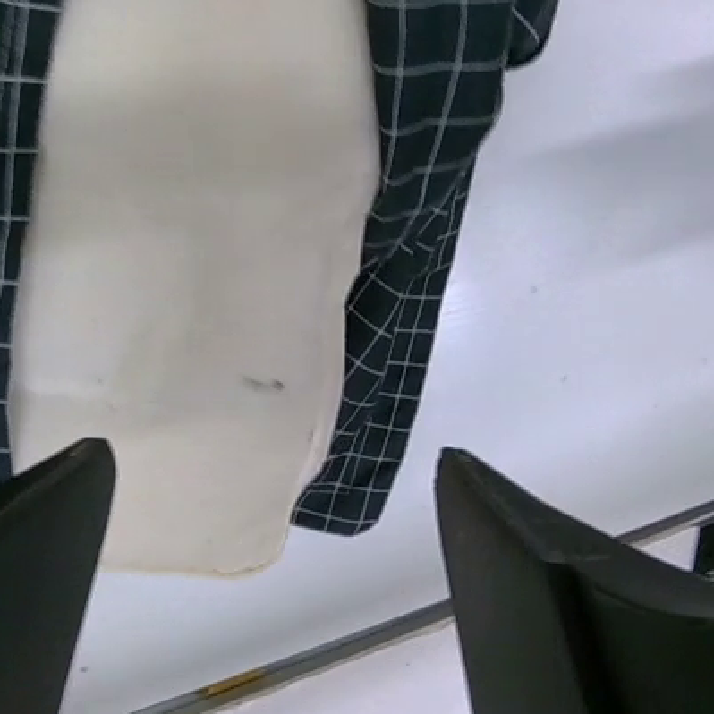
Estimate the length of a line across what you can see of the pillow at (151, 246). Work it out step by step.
Physical size ≈ 9.8 cm
Edge pixels: (29, 230), (356, 273)
Size in the image = √((356 - 29)² + (273 - 230)²) = 330 px
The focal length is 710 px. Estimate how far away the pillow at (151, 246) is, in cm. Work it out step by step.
Distance = focal length · physical size / size in the image = 710 · 9.8 / 330 = 21.1 cm
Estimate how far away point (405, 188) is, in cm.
22.0
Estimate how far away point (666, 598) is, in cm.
6.9
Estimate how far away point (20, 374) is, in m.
0.207
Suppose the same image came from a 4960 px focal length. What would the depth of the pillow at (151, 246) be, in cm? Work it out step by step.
Distance = focal length · physical size / size in the image = 4960 · 9.8 / 330 = 147.3 cm
